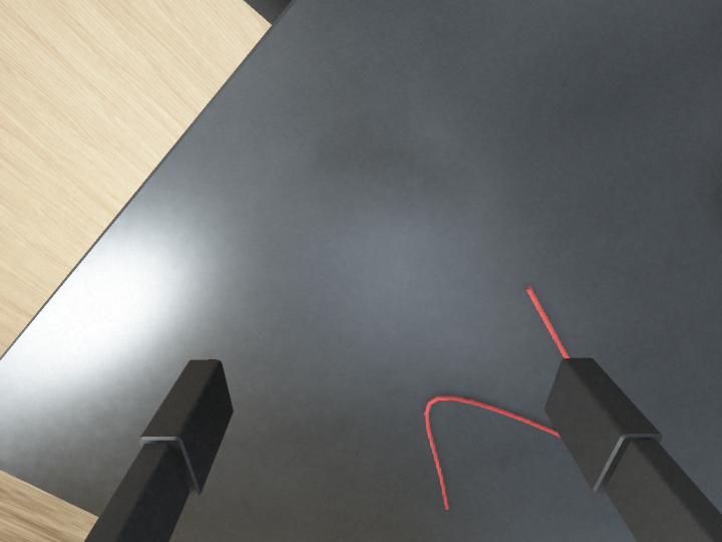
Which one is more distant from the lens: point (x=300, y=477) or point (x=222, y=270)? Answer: point (x=300, y=477)
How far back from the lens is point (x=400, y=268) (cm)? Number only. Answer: 20.1
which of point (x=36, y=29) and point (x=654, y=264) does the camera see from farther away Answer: point (x=36, y=29)
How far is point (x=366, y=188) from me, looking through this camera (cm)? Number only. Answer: 18.1
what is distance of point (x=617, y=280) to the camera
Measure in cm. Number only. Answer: 20.3
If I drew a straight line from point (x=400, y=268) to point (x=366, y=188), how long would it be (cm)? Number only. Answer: 5.2
